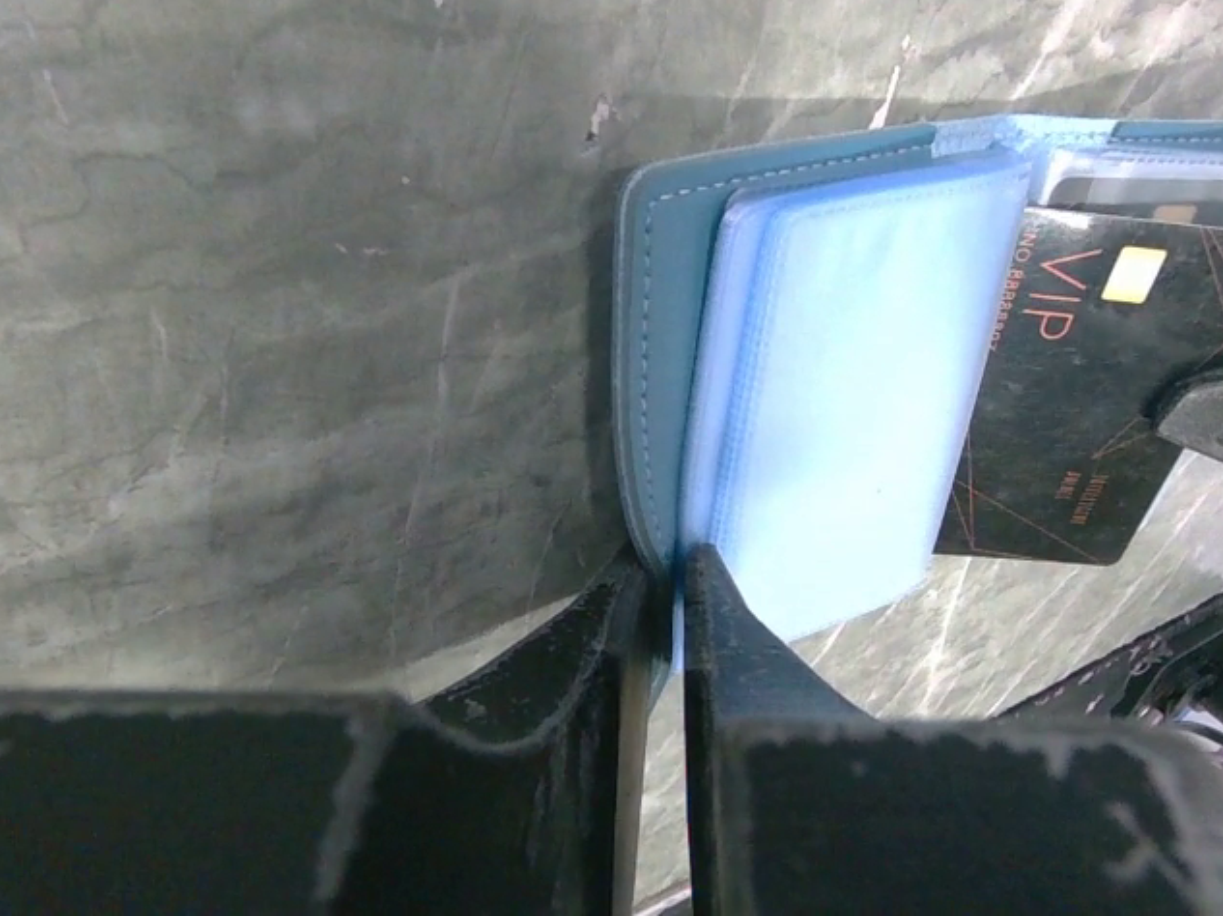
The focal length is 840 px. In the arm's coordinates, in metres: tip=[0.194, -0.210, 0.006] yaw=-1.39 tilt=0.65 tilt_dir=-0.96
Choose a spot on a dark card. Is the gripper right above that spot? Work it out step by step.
Dark card: at (1137, 296)
Going straight down, the gripper lands at: (656, 540)
Offset right in the image ≈ 0.088 m
Offset up in the image ≈ 0.037 m
Image right, in the arm's axes = (cos(yaw), sin(yaw)) = (cos(-1.39), sin(-1.39)) = (0.180, -0.984)
Image up, in the arm's axes = (-sin(yaw), cos(yaw)) = (0.984, 0.180)
Move = offset right × image right + offset up × image up = 0.088 × (0.180, -0.984) + 0.037 × (0.984, 0.180) = (0.052, -0.080) m
Goal = tip + move = (0.194, -0.210) + (0.052, -0.080) = (0.246, -0.290) m
Length of the move = √(0.052² + (-0.080)²) = 0.095 m
Lined up (within 0.02 m)? 0.095 ≥ 0.02, so no
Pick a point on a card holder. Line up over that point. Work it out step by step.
Card holder: at (862, 259)
Going straight down, the gripper lands at: (656, 540)
Offset right in the image ≈ 0.026 m
Offset up in the image ≈ 0.054 m
Image right, in the arm's axes = (cos(yaw), sin(yaw)) = (cos(-1.39), sin(-1.39)) = (0.180, -0.984)
Image up, in the arm's axes = (-sin(yaw), cos(yaw)) = (0.984, 0.180)
Move = offset right × image right + offset up × image up = 0.026 × (0.180, -0.984) + 0.054 × (0.984, 0.180) = (0.058, -0.016) m
Goal = tip + move = (0.194, -0.210) + (0.058, -0.016) = (0.252, -0.226) m
Length of the move = √(0.058² + (-0.016)²) = 0.060 m
Lined up to begin with (within 0.02 m)? 0.060 ≥ 0.02, so no
